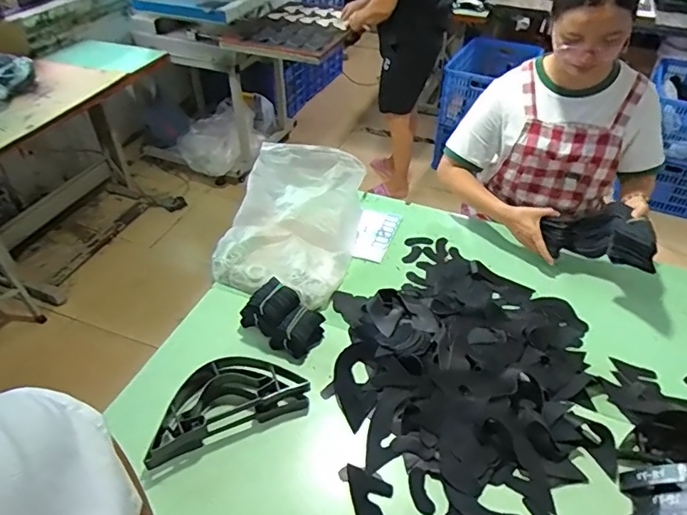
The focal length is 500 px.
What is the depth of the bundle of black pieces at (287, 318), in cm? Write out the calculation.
Opposite edges: (251, 295), (317, 344)
True size ≈ 17.4 cm
Apparent size = √((317 − 251)² + (344 − 295)²) = 82 px
Depth = focal length × true size ÷ apparent size = 500 × 17.4 ÷ 82 = 106.1 cm
